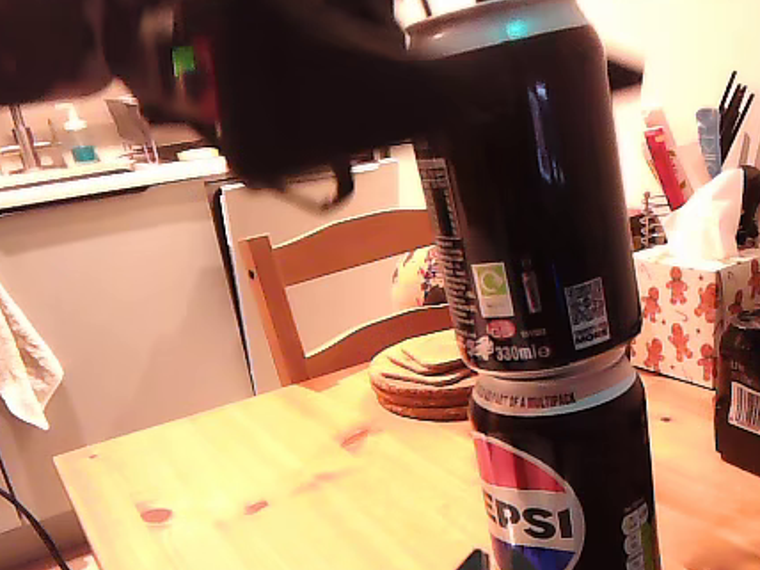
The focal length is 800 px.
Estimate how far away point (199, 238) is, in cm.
195.8
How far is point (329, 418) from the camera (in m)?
0.843
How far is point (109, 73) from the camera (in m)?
0.324
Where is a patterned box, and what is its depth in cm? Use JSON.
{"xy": [689, 299], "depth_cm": 78.9}
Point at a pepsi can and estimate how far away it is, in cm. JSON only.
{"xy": [563, 453], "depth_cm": 27.0}
